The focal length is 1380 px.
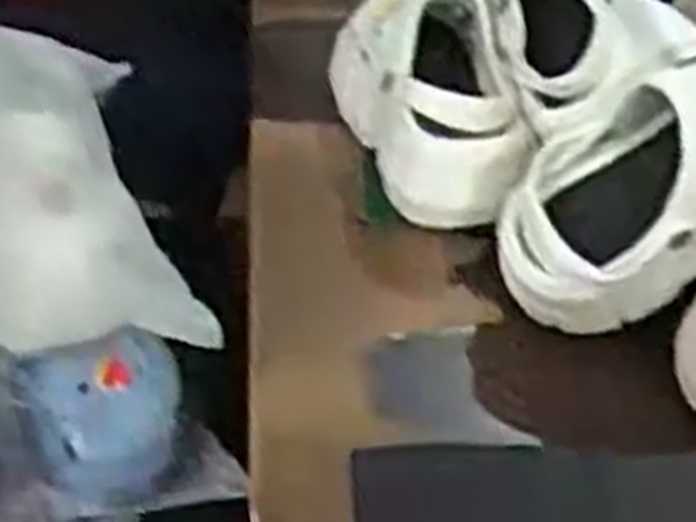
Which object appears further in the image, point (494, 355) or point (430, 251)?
point (430, 251)

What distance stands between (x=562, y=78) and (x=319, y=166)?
20.2cm

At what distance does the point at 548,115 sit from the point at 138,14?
44.1cm

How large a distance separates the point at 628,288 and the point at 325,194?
24.7 cm

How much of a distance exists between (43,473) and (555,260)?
1.181 feet

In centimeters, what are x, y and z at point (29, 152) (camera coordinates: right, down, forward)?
(-20.5, -7.0, 88.6)

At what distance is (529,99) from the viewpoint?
2.951 feet

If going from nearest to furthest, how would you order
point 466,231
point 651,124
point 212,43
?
1. point 651,124
2. point 466,231
3. point 212,43

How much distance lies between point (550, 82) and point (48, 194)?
32.4cm

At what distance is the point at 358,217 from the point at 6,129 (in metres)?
0.246

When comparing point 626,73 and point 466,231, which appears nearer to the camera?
point 626,73

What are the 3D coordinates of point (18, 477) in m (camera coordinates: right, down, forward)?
(-0.214, 0.140, 0.895)

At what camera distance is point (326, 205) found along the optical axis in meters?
0.968

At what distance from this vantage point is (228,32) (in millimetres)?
1120

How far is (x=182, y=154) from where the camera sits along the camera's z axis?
1274 mm

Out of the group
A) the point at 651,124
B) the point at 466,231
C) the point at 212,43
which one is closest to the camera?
the point at 651,124

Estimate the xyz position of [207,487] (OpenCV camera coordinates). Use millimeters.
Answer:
(-95, 152, 928)

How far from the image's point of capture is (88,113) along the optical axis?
983 millimetres

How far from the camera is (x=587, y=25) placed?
3.043 feet

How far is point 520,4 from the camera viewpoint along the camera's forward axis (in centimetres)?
96.1

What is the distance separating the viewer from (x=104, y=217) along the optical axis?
2.843 feet

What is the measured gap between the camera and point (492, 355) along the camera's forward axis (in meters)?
0.828

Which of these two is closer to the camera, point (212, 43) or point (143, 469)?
point (143, 469)
